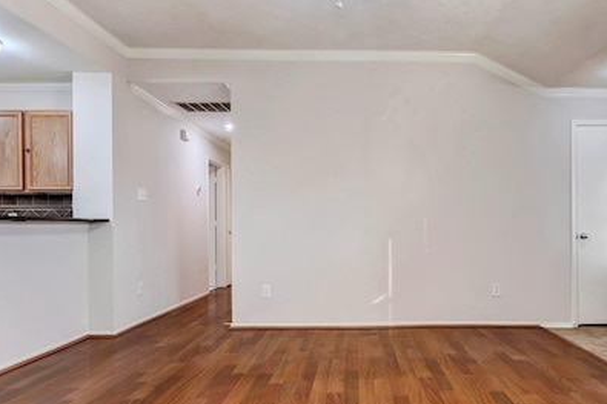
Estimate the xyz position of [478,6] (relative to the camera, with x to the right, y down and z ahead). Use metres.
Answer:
(1.29, -1.42, 2.88)

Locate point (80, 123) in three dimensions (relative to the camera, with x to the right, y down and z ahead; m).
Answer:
(-1.92, -0.67, 3.99)

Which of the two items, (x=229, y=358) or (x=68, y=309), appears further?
(x=68, y=309)

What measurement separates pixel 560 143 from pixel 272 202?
294 cm

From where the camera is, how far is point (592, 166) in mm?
3743

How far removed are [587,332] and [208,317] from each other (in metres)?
3.88

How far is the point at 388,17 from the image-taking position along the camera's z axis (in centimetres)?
318

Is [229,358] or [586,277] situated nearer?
[229,358]

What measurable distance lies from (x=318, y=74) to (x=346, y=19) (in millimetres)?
796

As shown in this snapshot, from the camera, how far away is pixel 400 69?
3915 mm

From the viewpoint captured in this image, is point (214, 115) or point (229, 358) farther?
point (214, 115)

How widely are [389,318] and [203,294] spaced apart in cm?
315

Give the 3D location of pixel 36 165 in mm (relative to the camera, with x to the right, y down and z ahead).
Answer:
(-2386, -314, 4155)

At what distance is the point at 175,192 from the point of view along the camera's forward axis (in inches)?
207

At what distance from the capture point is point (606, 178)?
371cm

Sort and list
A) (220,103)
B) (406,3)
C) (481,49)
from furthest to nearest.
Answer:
(220,103) > (481,49) > (406,3)

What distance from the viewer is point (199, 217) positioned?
5997 millimetres

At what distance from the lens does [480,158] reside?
3.83 m

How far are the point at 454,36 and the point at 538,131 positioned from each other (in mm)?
1333

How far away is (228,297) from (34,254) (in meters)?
2.83

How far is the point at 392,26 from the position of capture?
3334 millimetres

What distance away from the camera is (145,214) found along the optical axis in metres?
4.49

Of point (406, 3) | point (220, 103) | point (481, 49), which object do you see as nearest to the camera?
point (406, 3)
